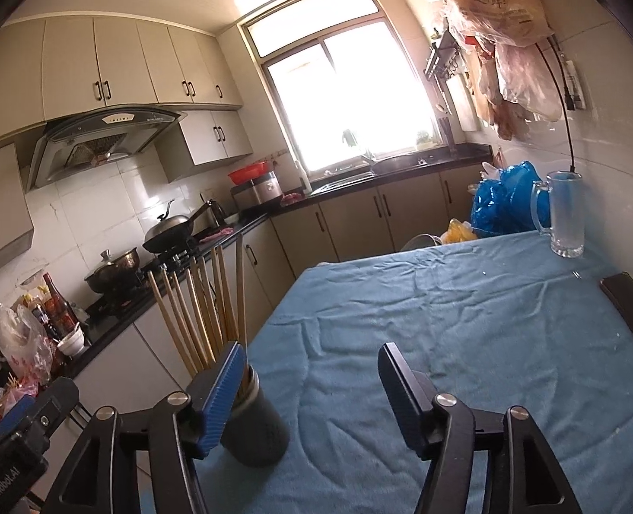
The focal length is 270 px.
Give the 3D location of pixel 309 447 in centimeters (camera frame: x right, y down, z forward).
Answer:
(-0.7, 19.9, 22.8)

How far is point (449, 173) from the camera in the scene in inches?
49.97

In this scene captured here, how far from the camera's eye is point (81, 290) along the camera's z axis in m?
0.943

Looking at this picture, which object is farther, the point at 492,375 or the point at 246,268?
the point at 246,268

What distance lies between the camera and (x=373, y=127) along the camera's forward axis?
6.066 ft

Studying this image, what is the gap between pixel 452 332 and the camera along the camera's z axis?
31.5 cm

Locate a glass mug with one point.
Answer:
[564,214]

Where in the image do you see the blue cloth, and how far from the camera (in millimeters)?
[466, 324], 318 millimeters

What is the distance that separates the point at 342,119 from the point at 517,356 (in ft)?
6.763

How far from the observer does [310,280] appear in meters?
0.621

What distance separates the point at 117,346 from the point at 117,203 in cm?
97.0

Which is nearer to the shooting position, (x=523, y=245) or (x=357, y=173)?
(x=523, y=245)

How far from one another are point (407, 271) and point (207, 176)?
191.9cm

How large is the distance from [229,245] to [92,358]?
88.4cm

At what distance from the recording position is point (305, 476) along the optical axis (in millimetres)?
193

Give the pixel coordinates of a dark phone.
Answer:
(630, 309)

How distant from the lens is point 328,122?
195.1 cm

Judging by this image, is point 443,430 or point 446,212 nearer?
point 443,430

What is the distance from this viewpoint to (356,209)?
5.008ft

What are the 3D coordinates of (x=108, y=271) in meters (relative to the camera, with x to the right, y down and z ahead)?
(-0.853, 0.041, 0.844)
